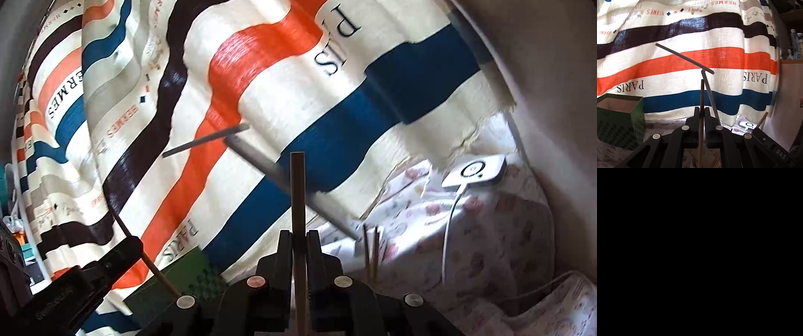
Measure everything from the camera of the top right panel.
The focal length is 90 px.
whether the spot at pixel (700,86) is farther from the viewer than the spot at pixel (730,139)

yes

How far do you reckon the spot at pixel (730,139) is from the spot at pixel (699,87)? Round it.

~28 centimeters

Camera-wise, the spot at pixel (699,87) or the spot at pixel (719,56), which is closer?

the spot at pixel (719,56)

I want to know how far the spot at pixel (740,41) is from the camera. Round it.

~24 centimeters

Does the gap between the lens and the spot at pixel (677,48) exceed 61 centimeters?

no

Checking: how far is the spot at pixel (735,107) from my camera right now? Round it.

~27 centimeters

